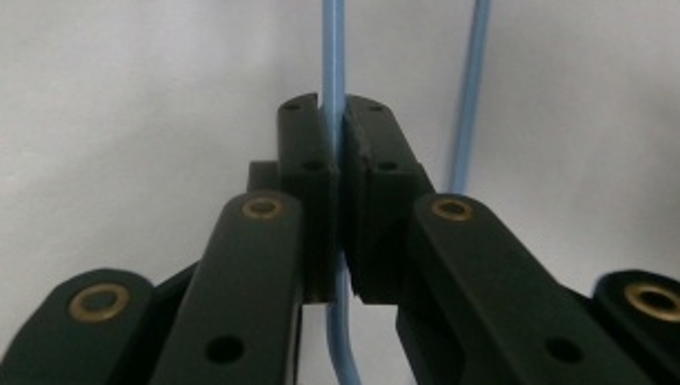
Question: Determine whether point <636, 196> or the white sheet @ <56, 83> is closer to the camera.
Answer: the white sheet @ <56, 83>

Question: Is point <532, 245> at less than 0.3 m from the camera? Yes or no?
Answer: yes

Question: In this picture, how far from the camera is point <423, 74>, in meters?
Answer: ~0.160 m

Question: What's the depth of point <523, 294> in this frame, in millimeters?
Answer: ~64 mm

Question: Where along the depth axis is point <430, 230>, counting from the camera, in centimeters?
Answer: ~7.7 cm

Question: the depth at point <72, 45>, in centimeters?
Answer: ~10.5 cm

